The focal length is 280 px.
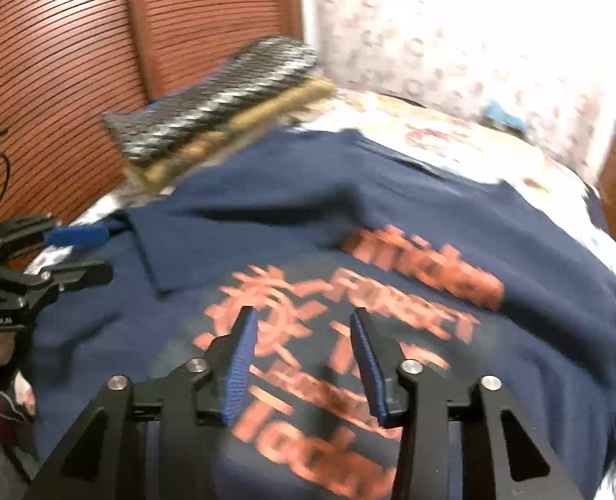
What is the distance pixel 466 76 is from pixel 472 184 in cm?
179.0

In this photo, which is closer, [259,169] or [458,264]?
[458,264]

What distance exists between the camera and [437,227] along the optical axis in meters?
0.206

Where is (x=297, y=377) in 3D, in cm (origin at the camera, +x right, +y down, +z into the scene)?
(-0.5, 7.3, 14.6)

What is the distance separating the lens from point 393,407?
63mm

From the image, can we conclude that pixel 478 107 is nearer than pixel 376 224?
No

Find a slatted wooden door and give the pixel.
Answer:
[65, 59]

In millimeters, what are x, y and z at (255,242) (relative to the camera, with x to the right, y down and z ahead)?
(-42, -6, 217)

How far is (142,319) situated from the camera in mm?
173

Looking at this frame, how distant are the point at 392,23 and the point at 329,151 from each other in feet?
6.237

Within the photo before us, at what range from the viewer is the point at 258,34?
0.867 metres

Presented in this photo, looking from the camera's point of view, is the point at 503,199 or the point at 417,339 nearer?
the point at 417,339

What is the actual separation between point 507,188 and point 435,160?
2.160 feet

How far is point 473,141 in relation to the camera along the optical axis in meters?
0.935

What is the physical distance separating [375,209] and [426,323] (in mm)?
105

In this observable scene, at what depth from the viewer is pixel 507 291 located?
15.0 cm

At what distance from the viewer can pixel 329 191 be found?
0.684 ft

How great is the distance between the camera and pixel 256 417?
0.128 m
